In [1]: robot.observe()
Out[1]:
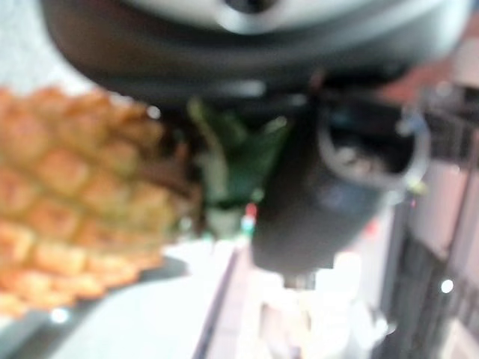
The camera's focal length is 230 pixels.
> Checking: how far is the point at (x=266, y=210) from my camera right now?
approximately 7.3 centimeters
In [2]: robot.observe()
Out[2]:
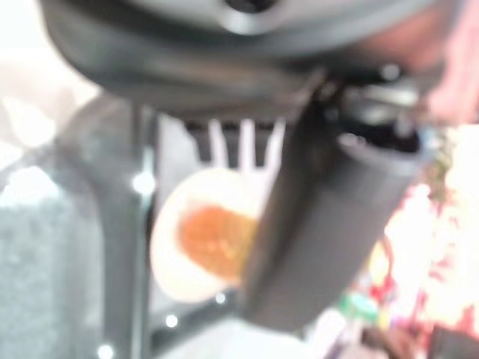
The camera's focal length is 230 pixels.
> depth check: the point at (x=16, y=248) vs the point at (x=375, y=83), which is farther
the point at (x=16, y=248)
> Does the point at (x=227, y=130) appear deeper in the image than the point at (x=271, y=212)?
yes
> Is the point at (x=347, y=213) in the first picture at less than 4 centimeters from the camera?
no
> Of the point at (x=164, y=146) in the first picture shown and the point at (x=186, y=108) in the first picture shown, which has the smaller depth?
the point at (x=186, y=108) in the first picture shown
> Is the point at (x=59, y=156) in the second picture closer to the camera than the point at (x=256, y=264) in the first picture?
no
